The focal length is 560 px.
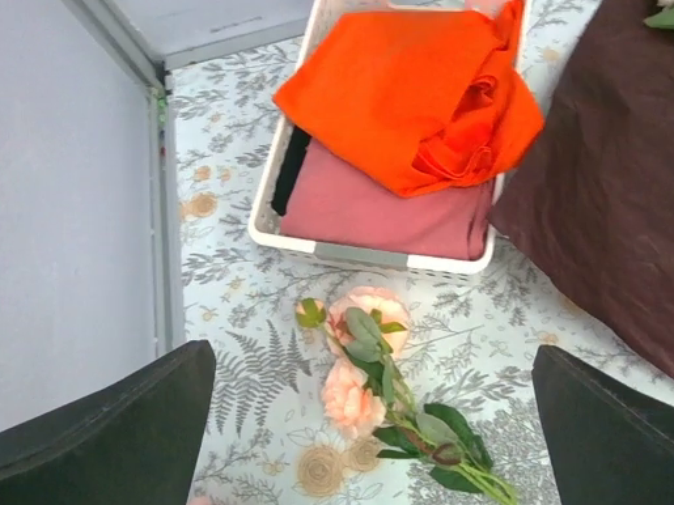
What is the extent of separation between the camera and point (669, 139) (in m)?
0.512

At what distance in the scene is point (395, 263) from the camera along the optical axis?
0.450 meters

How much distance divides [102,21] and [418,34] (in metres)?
0.349

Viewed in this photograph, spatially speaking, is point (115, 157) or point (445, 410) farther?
point (115, 157)

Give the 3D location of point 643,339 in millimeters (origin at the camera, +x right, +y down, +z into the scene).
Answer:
(249, 70, 434)

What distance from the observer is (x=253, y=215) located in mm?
497

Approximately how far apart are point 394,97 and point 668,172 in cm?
26.6

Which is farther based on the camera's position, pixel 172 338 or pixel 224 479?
pixel 172 338

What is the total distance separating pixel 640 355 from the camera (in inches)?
16.82

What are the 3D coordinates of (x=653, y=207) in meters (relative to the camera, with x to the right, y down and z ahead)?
(0.284, -0.041, 0.484)

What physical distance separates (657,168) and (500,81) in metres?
0.175

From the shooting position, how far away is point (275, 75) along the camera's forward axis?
65.4 centimetres

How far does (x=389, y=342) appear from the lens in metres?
0.482

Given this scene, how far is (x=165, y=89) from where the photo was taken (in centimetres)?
70.6

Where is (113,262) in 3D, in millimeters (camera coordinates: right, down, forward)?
(-216, 10, 565)

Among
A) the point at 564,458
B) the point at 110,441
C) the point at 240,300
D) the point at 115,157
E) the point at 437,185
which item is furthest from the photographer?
the point at 115,157

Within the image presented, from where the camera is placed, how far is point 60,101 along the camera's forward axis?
0.544 metres

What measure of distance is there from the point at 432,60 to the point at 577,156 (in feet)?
0.497

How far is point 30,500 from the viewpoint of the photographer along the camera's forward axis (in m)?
0.073

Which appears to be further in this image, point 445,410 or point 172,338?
point 172,338

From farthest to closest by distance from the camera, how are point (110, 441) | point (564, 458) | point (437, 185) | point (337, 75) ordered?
point (337, 75), point (437, 185), point (564, 458), point (110, 441)

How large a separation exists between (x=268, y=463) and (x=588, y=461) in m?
0.436

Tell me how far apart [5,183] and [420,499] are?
41.5cm
